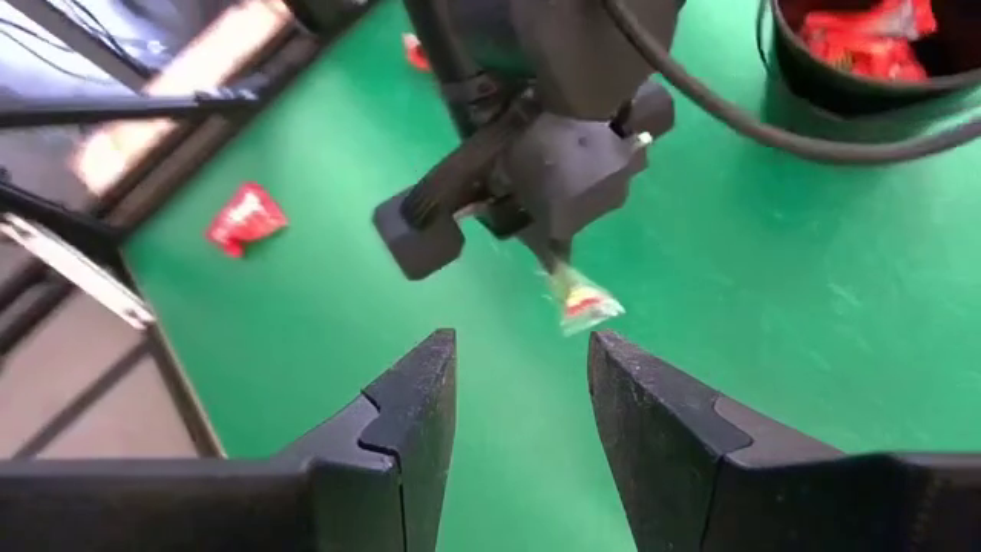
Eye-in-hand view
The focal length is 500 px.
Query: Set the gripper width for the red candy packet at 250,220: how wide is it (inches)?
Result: 2.8
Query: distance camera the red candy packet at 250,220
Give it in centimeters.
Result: 50.4
